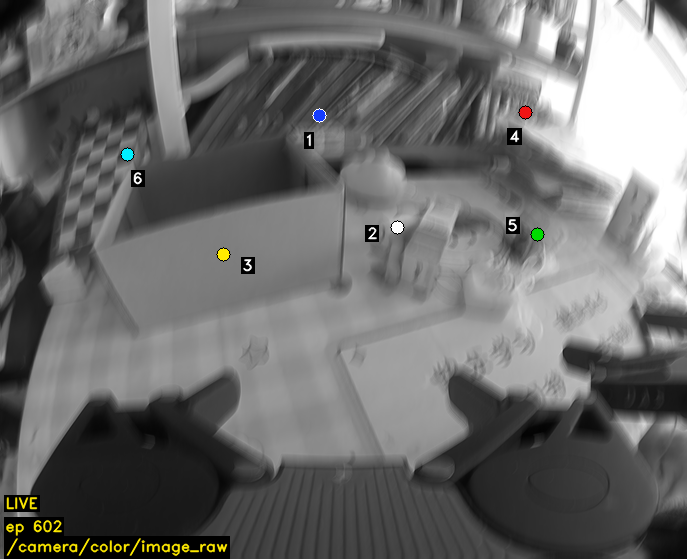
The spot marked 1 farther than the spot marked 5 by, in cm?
15.4
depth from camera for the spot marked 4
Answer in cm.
62.5
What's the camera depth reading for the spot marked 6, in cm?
38.1
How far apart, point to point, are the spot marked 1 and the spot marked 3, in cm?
41.6
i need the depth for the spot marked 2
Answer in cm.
38.3
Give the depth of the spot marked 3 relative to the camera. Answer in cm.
27.7
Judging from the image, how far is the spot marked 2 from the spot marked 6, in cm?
42.7
